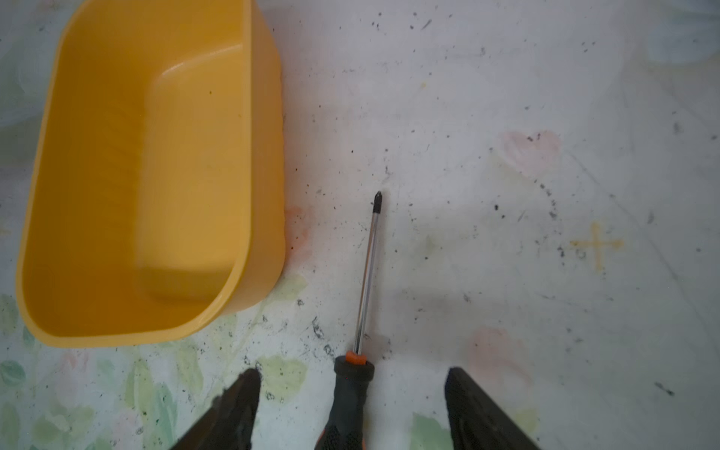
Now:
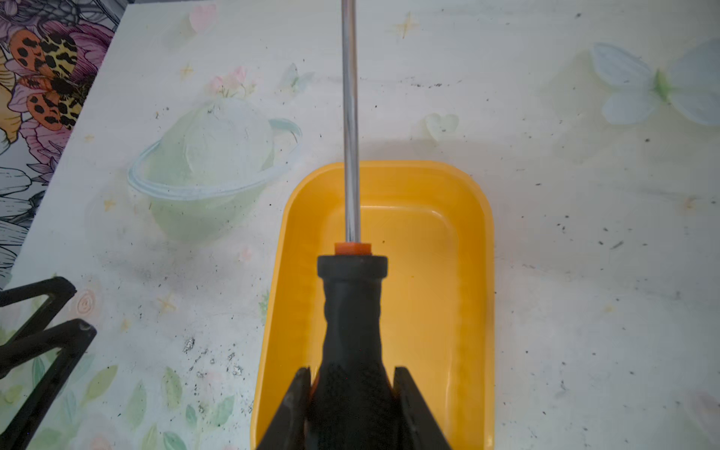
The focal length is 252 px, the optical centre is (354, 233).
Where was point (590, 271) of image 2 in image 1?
[404, 56]
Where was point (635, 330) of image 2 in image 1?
[448, 96]
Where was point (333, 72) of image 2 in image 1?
out of view
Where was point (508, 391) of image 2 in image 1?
[337, 194]
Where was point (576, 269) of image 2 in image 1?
[392, 59]
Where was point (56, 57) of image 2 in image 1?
out of view
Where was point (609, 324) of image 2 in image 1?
[425, 98]
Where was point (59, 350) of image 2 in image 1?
out of view
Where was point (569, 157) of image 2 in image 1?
out of view
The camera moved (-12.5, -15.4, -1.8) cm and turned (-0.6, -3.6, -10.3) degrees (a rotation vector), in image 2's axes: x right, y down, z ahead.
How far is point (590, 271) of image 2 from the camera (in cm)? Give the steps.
In image 1: (404, 56)
Lens distortion: small, but non-square pixels can throw off triangulation
Depth by eye ≈ 21.4 cm
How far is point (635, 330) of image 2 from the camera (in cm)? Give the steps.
In image 1: (448, 96)
Lens distortion: small, but non-square pixels can throw off triangulation
Depth by eye ≈ 19.9 cm
